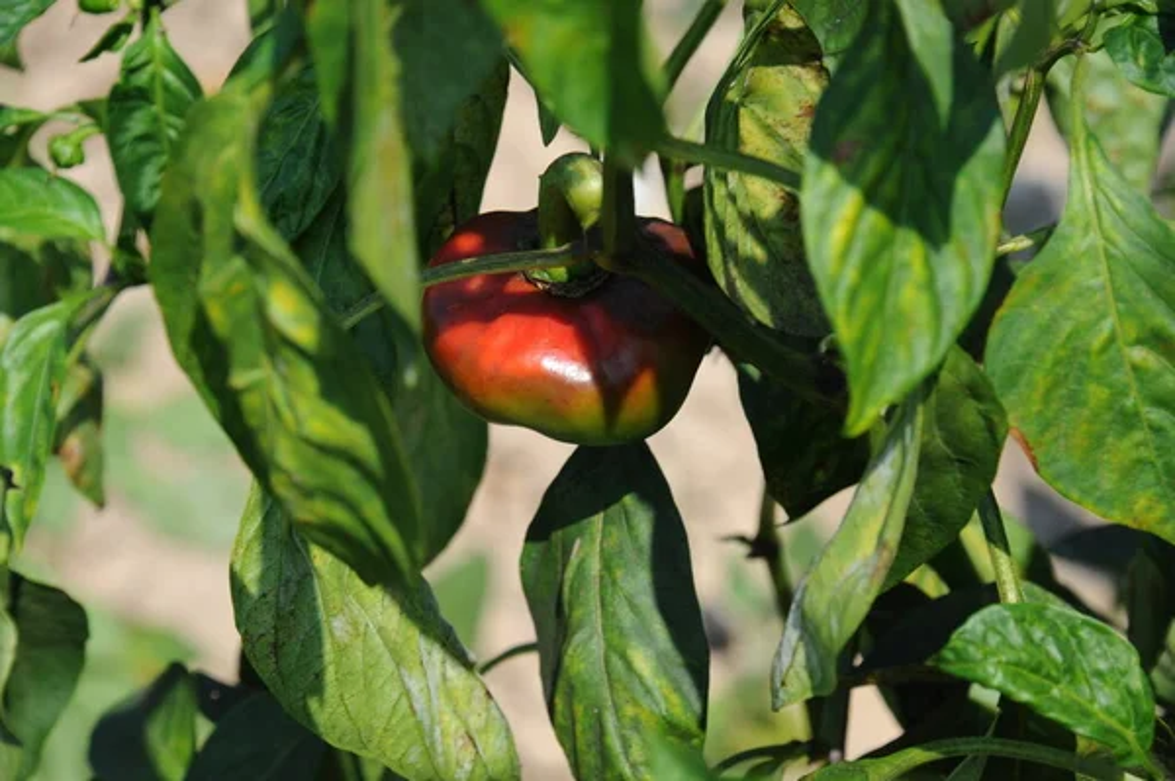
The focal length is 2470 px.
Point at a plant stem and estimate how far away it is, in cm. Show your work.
Location: (472, 271)
Opposite edges: (339, 316), (582, 243)
Apparent size = sqrt((582 - 339)**2 + (316 - 243)**2) = 254 px
Physical size ~ 6.1 cm
Distance = focal length * physical size / apparent size = 2470 * 6.1 / 254 = 59.3 cm
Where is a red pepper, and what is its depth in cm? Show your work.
Location: (561, 341)
Opposite edges: (425, 302), (692, 378)
Apparent size = sqrt((692 - 425)**2 + (378 - 302)**2) = 278 px
Physical size ~ 7.2 cm
Distance = focal length * physical size / apparent size = 2470 * 7.2 / 278 = 64.0 cm
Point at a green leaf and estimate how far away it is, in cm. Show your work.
Location: (277, 355)
Opposite edges: (179, 147), (386, 578)
Apparent size = sqrt((386 - 179)**2 + (578 - 147)**2) = 478 px
Physical size ~ 9.6 cm
Distance = focal length * physical size / apparent size = 2470 * 9.6 / 478 = 49.6 cm
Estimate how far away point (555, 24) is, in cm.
44.6
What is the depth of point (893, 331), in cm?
49.8
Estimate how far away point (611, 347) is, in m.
0.638
